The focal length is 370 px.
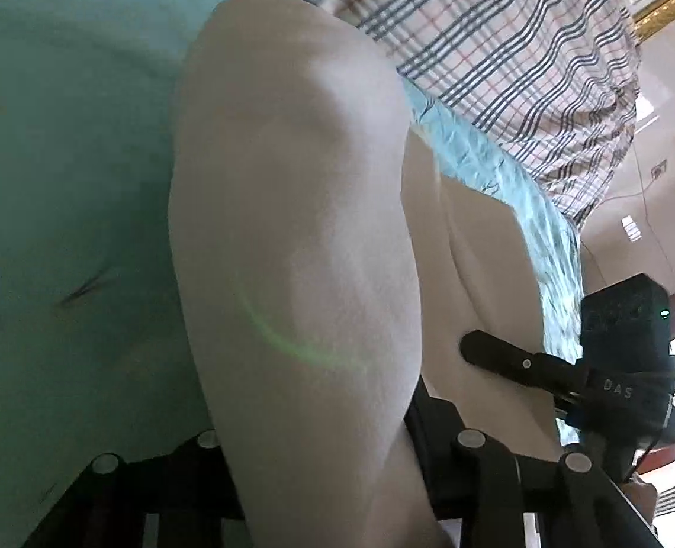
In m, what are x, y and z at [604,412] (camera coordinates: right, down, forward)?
(0.134, 0.070, 0.137)

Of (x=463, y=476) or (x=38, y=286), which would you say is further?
(x=38, y=286)

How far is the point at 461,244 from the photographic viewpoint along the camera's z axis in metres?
0.202

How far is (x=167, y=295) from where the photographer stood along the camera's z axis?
0.157m

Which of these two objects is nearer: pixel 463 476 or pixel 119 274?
pixel 463 476

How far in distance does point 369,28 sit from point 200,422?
368mm

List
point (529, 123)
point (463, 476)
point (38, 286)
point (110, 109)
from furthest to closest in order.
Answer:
1. point (529, 123)
2. point (110, 109)
3. point (38, 286)
4. point (463, 476)

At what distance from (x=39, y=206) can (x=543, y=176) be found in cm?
75.0

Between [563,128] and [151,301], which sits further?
[563,128]

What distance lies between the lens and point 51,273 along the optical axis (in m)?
0.119

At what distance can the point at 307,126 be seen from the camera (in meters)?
0.091

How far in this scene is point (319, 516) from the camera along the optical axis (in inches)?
2.46

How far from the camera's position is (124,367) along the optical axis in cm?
13.1

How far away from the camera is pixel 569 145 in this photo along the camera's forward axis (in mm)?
575

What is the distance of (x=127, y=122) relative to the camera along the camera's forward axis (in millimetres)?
166

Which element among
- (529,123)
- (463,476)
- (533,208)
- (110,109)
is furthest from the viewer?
(533,208)

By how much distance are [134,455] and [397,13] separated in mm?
404

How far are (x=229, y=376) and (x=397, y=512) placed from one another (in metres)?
0.048

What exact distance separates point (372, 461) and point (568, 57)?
599 mm

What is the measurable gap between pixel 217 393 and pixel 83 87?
0.189 metres

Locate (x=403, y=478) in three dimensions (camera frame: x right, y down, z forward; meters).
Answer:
(0.015, 0.047, 0.073)

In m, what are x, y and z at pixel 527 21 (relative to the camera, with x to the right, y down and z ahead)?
(0.234, -0.315, 0.326)

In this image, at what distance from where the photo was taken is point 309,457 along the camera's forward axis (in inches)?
2.63
